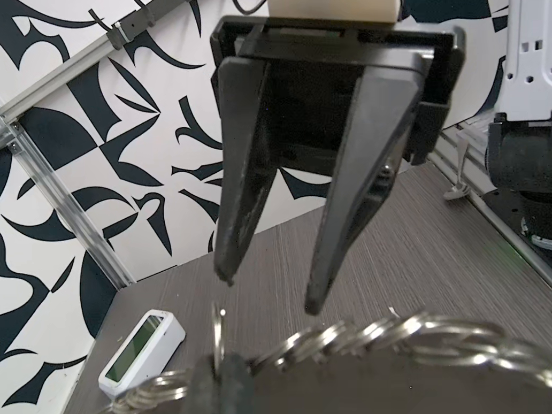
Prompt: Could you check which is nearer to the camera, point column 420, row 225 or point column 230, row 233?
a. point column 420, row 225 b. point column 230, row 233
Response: b. point column 230, row 233

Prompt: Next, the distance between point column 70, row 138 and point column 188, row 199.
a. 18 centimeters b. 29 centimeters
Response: b. 29 centimeters

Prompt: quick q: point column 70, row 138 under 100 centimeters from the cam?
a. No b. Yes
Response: b. Yes

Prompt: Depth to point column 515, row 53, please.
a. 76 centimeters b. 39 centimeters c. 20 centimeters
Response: b. 39 centimeters

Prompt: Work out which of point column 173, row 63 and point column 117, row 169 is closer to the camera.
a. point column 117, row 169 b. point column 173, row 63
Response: b. point column 173, row 63

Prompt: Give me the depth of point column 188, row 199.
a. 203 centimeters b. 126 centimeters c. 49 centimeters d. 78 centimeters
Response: d. 78 centimeters

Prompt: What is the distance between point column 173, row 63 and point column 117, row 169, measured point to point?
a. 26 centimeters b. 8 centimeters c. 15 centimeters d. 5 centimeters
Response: a. 26 centimeters

